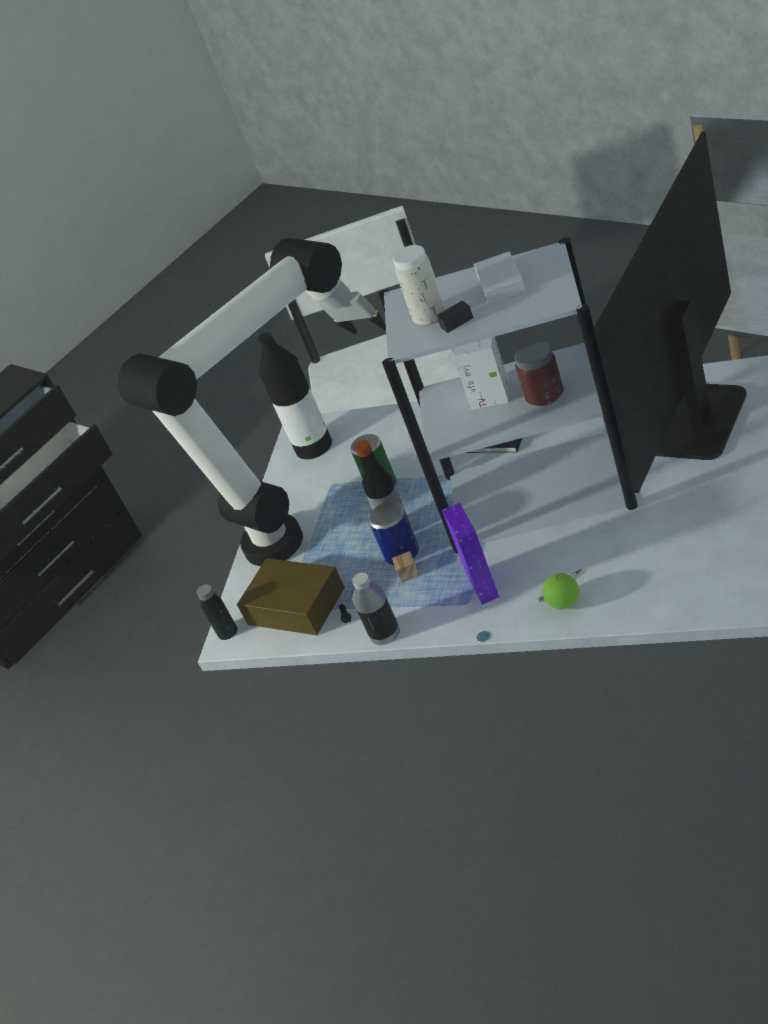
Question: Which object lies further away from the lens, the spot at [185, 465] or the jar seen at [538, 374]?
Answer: It's the spot at [185, 465].

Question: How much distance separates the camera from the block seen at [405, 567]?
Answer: Depth: 8.4 ft.

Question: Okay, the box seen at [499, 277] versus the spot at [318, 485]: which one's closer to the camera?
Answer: The box seen at [499, 277] sits closer.

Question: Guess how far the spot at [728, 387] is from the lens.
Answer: 8.8 ft, roughly.

